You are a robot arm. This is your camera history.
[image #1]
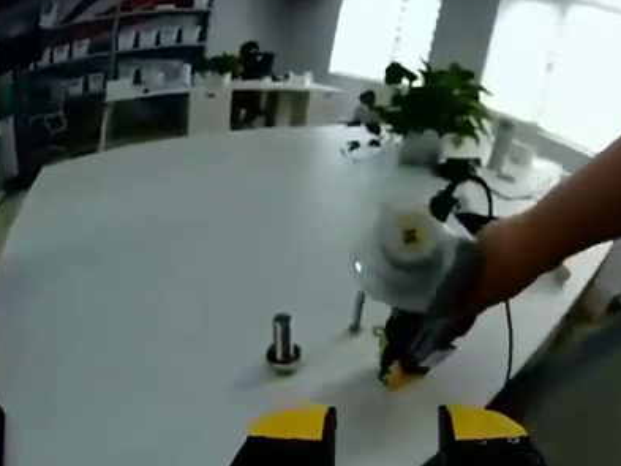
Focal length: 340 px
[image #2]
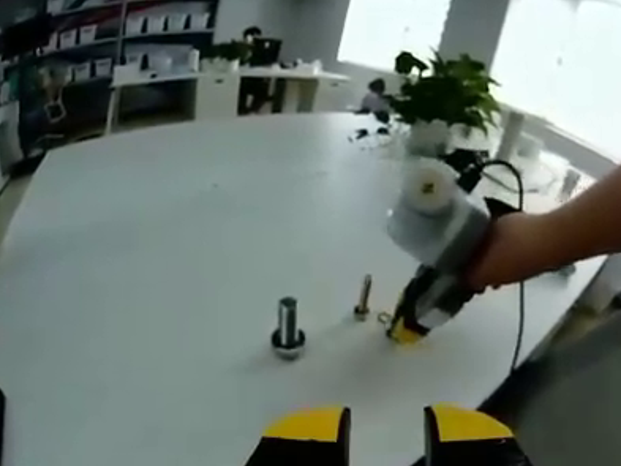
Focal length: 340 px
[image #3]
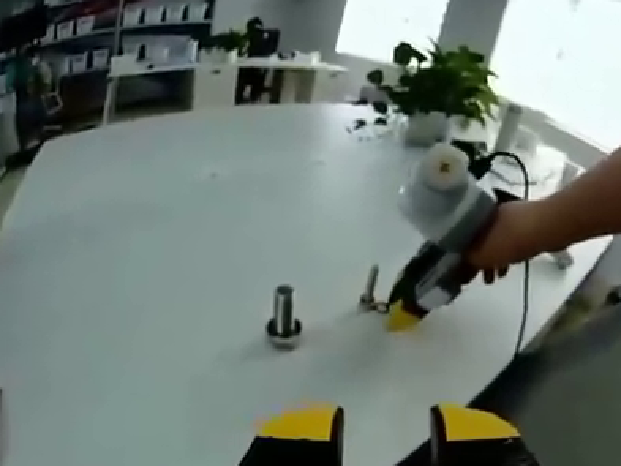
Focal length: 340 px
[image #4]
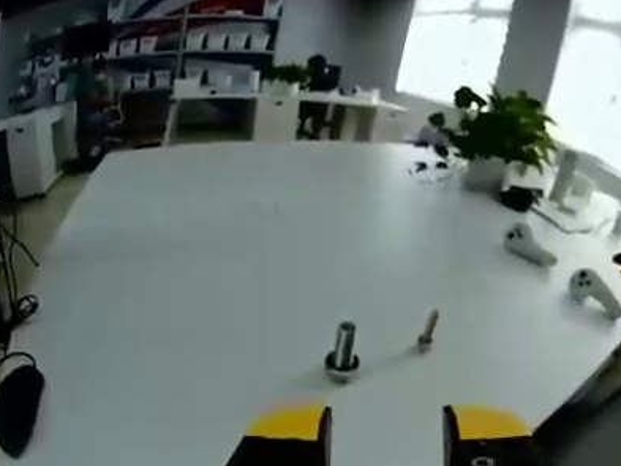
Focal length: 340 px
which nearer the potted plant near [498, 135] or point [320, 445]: Point [320, 445]
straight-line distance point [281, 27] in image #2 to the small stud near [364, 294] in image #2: 5717mm
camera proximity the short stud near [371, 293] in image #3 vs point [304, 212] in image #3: The short stud near [371, 293] in image #3
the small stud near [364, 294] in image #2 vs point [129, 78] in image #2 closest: The small stud near [364, 294] in image #2
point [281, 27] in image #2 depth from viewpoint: 4854mm
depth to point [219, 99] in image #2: 2893mm
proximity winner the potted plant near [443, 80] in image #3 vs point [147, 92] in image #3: The potted plant near [443, 80] in image #3
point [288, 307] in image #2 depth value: 302mm
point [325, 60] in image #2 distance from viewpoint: 4432mm
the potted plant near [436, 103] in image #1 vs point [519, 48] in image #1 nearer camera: The potted plant near [436, 103] in image #1
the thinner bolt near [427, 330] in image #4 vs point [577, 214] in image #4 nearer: The thinner bolt near [427, 330] in image #4
